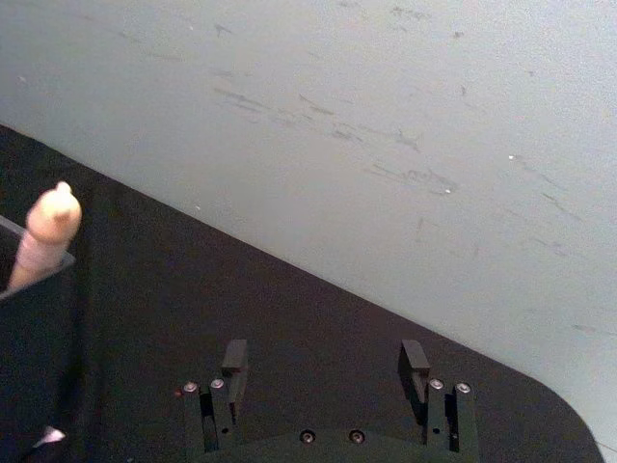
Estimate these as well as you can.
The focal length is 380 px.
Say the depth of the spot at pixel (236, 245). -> 44.8 cm
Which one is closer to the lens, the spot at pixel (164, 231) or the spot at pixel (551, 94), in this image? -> The spot at pixel (551, 94)
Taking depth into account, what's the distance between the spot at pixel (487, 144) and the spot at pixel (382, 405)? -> 25.2 cm
